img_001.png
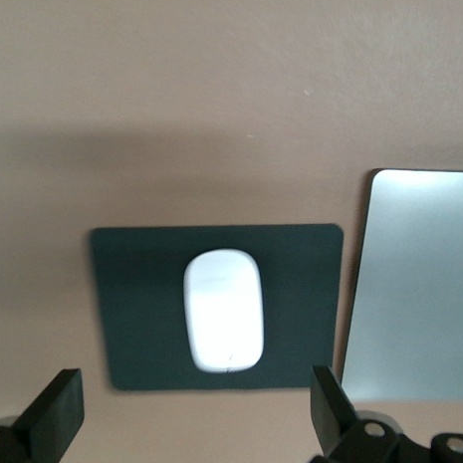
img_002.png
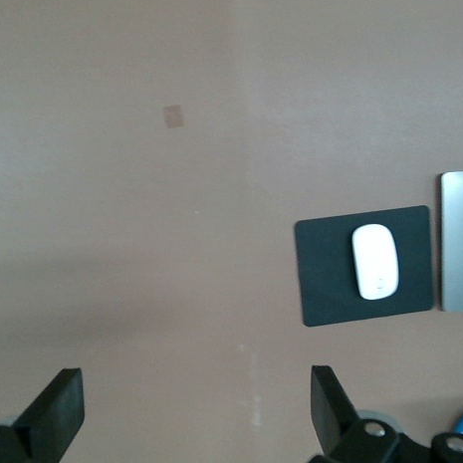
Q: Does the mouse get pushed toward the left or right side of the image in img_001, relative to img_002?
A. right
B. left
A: B
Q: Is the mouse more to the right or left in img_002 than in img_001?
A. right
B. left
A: A
